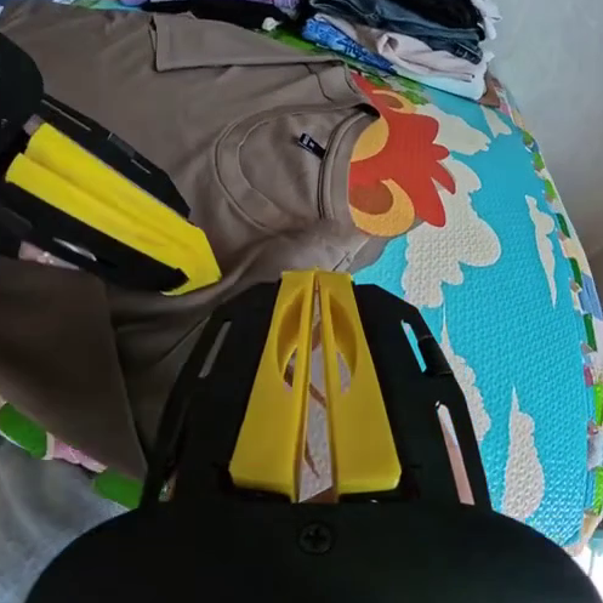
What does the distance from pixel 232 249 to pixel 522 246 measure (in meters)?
0.35

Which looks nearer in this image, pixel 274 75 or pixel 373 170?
pixel 373 170

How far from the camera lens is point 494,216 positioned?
38.9 cm

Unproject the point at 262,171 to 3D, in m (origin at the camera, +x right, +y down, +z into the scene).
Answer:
(-0.041, -0.135, 0.338)

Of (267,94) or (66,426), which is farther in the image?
(267,94)

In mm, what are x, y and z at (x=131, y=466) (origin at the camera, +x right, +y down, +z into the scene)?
(-104, 102, 182)

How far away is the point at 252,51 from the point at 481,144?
410 mm

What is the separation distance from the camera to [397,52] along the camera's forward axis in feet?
1.72

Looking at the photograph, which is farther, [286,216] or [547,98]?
[547,98]

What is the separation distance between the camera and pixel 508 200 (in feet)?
1.36

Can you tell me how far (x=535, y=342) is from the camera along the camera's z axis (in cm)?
31.0

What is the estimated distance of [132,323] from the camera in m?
0.23

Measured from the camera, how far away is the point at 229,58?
43.9 cm

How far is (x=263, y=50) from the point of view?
1.550ft

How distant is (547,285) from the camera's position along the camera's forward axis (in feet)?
1.16

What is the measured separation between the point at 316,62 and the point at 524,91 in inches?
32.47

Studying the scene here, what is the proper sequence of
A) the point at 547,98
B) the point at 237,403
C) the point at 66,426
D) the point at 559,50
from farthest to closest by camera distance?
the point at 547,98 → the point at 559,50 → the point at 66,426 → the point at 237,403

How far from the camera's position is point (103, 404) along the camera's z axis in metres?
0.19

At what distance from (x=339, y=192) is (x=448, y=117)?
34.6 centimetres

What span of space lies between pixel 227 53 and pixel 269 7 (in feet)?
0.74

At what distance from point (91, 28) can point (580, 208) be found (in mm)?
1785

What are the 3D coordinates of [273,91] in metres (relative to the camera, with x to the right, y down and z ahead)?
(-0.041, -0.289, 0.417)

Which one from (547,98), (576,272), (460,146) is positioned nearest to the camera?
(576,272)
